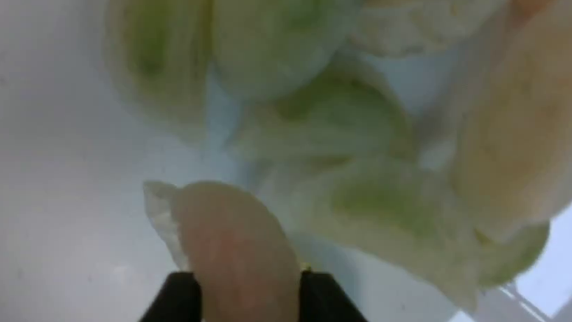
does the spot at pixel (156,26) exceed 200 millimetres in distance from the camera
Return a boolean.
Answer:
false
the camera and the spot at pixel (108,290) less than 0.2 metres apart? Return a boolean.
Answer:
true
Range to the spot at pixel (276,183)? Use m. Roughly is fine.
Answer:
0.16 metres, roughly.
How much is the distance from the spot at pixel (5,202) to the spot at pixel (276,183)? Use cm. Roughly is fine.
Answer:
I'd say 6 centimetres.
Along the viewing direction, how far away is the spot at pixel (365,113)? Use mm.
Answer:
152 millimetres, roughly.
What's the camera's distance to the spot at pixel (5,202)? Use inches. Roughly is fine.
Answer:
It's about 6 inches away.
